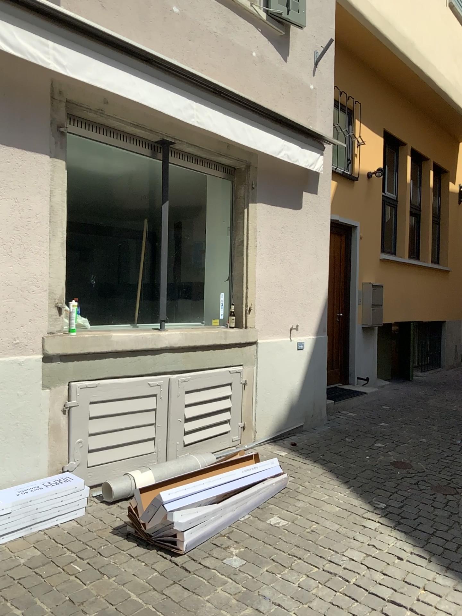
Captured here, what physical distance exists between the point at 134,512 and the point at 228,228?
2725mm

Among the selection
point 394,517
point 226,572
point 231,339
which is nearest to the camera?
point 226,572

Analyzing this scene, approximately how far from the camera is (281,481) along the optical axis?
382 cm

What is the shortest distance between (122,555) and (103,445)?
992mm

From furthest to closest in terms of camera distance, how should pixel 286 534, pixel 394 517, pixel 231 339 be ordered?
pixel 231 339 > pixel 394 517 > pixel 286 534

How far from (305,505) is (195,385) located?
51.9 inches

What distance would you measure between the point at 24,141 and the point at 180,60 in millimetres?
1548

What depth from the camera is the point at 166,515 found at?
2.93m

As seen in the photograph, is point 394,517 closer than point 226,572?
No

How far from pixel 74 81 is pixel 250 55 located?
2077mm

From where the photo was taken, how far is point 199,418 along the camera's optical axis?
4.37 m

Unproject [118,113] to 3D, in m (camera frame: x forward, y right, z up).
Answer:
(3.70, -0.82, 1.39)

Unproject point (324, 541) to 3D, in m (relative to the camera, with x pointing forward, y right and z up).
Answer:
(3.08, 0.56, -1.41)

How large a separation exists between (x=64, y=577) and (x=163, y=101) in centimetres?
307

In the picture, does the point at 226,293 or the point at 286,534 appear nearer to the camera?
the point at 286,534

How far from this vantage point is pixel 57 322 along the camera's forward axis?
3346 mm

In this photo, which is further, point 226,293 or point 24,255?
point 226,293

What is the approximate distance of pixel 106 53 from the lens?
3377mm

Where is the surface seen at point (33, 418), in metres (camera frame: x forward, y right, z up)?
(3.23, -1.25, -0.71)

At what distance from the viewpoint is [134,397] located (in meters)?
3.83

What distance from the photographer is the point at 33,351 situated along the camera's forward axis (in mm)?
3211

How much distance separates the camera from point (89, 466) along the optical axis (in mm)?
3553

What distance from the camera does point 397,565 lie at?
287 centimetres
